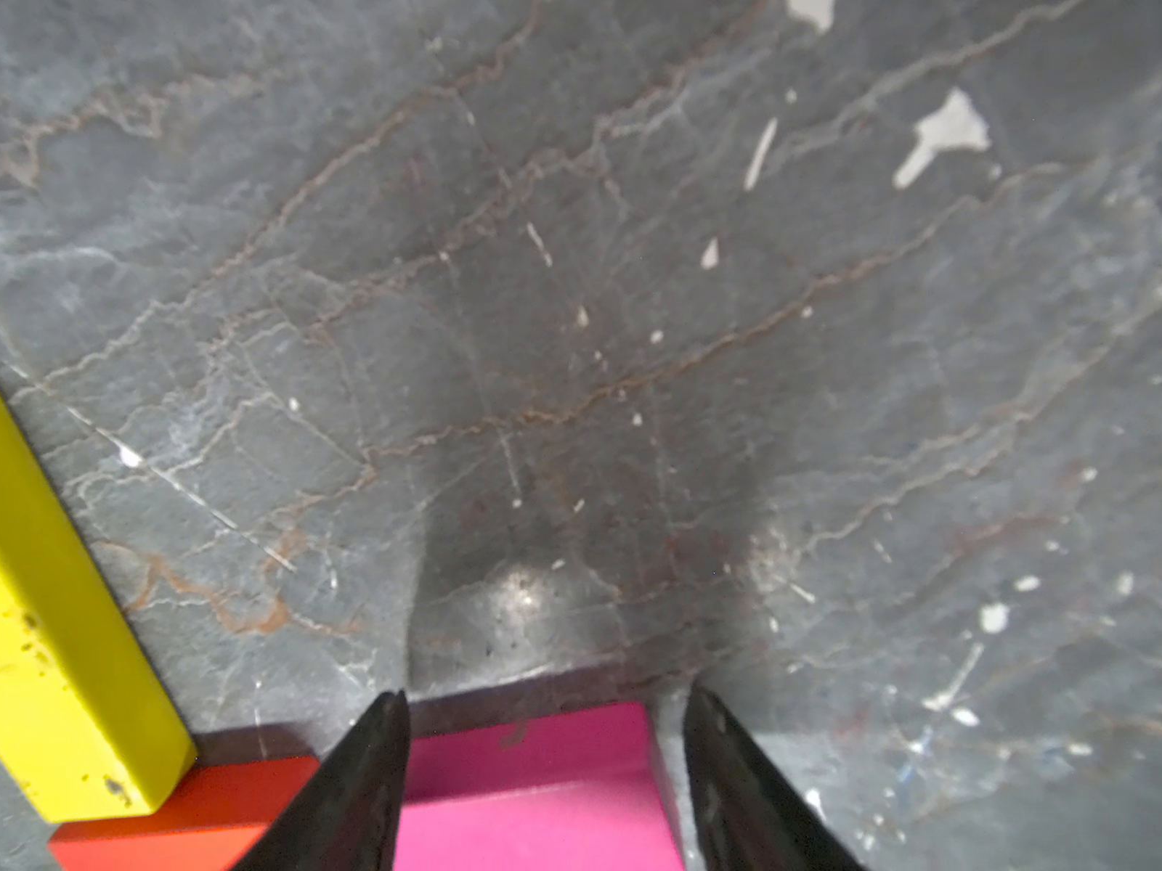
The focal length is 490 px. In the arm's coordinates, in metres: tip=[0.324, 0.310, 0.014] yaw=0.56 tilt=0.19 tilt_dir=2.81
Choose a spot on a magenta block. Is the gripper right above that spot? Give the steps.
Magenta block: pixel (529, 783)
Where the gripper would land: (559, 714)
Offset right in the image ≈ -0.005 m
Offset up in the image ≈ -0.004 m
Image right, in the arm's axes = (cos(yaw), sin(yaw)) = (cos(0.56), sin(0.56)) = (0.847, 0.531)
Image up, in the arm's axes = (-sin(yaw), cos(yaw)) = (-0.531, 0.847)
Move = offset right × image right + offset up × image up = -0.005 × (0.847, 0.531) + (-0.004) × (-0.531, 0.847) = (-0.002, -0.006) m
Target = tip + move = (0.324, 0.310) + (-0.002, -0.006) = (0.322, 0.304) m
Length of the move = √((-0.002)² + (-0.006)²) = 0.006 m
Lined up (within 0.02 m)? 0.006 < 0.02, so yes
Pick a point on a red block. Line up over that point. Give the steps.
Red block: pixel (181, 819)
Where the gripper would land: (559, 714)
Offset right in the image ≈ -0.079 m
Offset up in the image ≈ -0.027 m
Image right, in the arm's axes = (cos(yaw), sin(yaw)) = (cos(0.56), sin(0.56)) = (0.847, 0.531)
Image up, in the arm's axes = (-sin(yaw), cos(yaw)) = (-0.531, 0.847)
Move = offset right × image right + offset up × image up = -0.079 × (0.847, 0.531) + (-0.027) × (-0.531, 0.847) = (-0.053, -0.065) m
Target = tip + move = (0.324, 0.310) + (-0.053, -0.065) = (0.271, 0.245) m
Length of the move = √((-0.053)² + (-0.065)²) = 0.084 m
Lined up before the move (within 0.02 m)? 0.084 ≥ 0.02, so no
